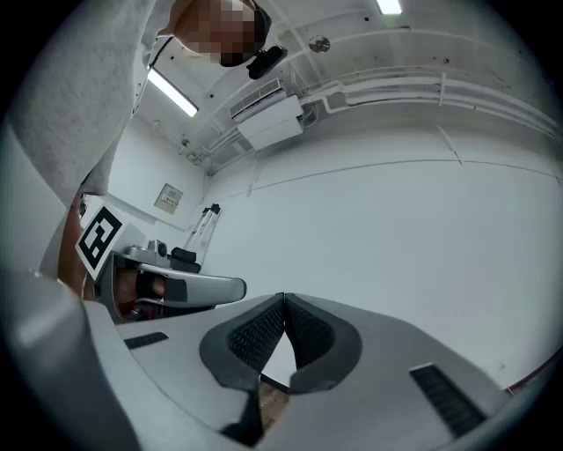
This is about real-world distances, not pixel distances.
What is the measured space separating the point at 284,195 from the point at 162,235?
2410 mm

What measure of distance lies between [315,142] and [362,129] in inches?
25.85

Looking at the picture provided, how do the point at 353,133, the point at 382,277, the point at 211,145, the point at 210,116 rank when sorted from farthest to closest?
the point at 211,145 → the point at 210,116 → the point at 353,133 → the point at 382,277

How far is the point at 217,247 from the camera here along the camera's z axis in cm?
167.0

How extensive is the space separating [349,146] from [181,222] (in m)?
3.13

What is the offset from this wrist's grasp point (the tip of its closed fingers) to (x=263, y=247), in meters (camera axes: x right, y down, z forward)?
(-0.189, 0.169, 1.175)

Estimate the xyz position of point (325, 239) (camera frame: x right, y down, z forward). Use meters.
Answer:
(0.329, 0.109, 1.020)

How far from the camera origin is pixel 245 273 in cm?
125.5

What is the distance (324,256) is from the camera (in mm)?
965

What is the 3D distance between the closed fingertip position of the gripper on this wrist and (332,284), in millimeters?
893

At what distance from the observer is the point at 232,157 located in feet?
8.12

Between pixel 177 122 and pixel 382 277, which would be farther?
pixel 177 122

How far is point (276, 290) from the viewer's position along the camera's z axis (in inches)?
40.29

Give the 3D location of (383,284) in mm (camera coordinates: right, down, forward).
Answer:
(634, 373, 687)

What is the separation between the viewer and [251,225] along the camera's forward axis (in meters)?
1.51

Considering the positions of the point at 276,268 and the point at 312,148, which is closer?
the point at 276,268

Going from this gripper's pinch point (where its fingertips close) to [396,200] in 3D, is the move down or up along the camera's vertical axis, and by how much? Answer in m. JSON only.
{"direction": "up", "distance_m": 0.248}

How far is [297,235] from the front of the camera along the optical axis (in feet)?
3.79

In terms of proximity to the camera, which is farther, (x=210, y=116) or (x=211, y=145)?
(x=211, y=145)

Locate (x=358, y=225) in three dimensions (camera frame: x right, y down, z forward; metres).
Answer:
(0.570, 0.004, 0.930)

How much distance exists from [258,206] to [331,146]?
1173mm

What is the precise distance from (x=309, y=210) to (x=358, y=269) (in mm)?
660

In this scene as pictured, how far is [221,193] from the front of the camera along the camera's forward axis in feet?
7.55

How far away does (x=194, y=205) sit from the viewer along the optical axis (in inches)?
101.67

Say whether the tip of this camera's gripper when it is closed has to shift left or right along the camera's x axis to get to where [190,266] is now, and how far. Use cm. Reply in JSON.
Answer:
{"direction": "left", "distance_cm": 112.7}

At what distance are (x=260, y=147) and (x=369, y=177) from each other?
1605 mm

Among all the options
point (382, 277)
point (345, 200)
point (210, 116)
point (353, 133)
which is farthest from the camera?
point (210, 116)
